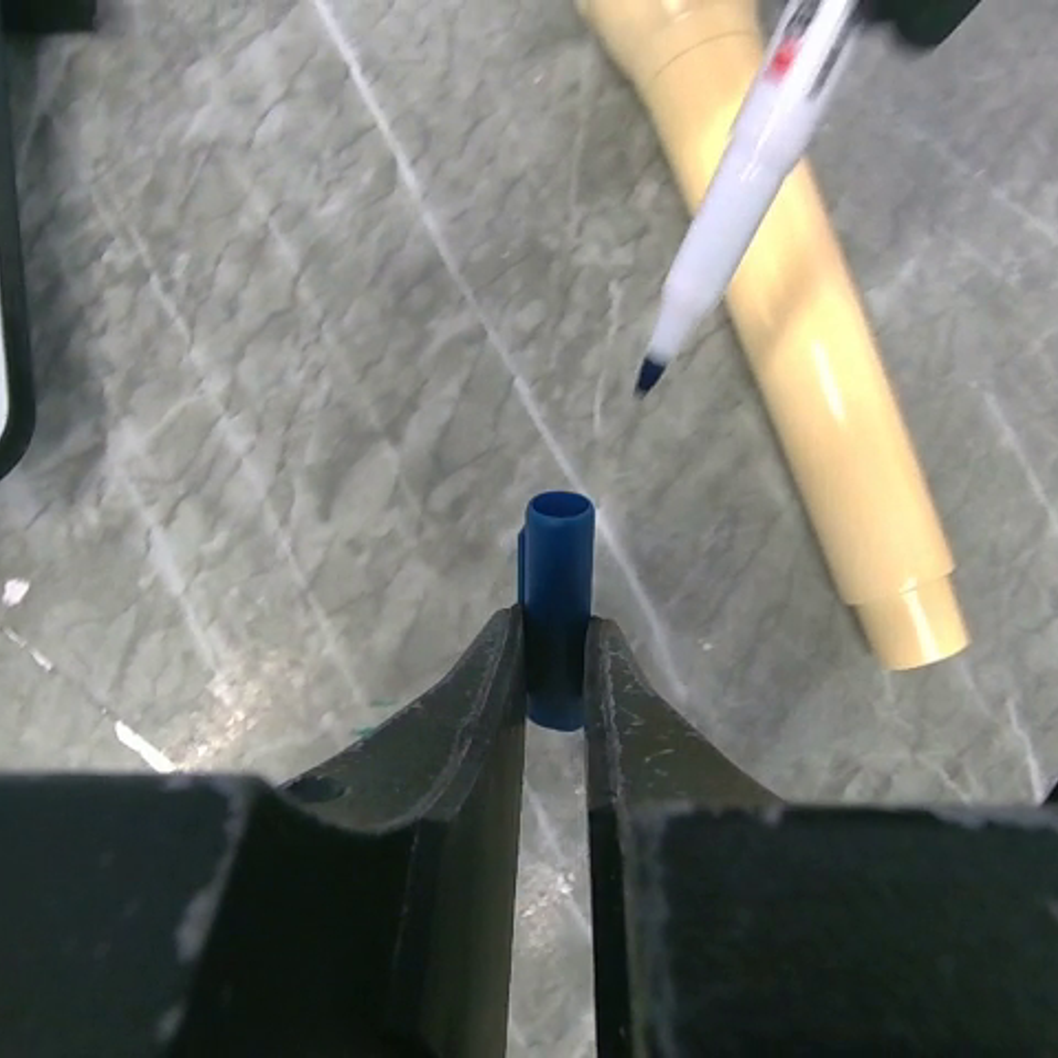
1. What does the blue marker cap measure across? In cm, please.
1.1
2. How far does the camera sit from the blue marker cap? In cm, please.
13.6
